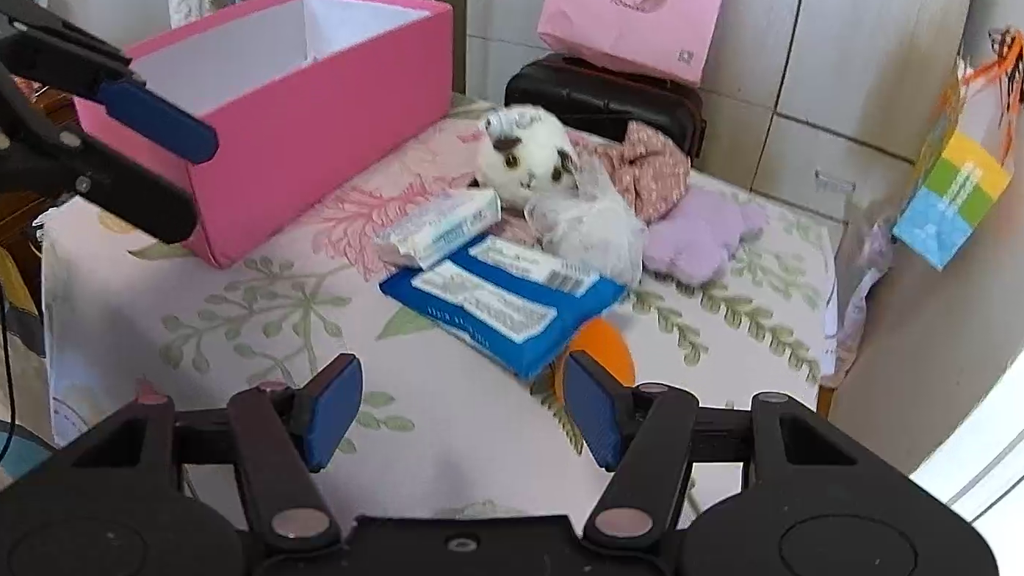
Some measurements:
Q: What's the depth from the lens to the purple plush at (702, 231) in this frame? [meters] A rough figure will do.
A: about 0.34 m
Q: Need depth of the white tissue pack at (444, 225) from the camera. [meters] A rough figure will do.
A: about 0.34 m
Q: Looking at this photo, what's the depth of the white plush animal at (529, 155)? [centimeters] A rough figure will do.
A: about 36 cm
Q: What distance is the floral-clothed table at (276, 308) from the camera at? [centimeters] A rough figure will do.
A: about 32 cm
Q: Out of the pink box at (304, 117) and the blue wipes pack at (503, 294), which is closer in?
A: the blue wipes pack
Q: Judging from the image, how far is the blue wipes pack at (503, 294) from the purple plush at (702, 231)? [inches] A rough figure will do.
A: about 6 in
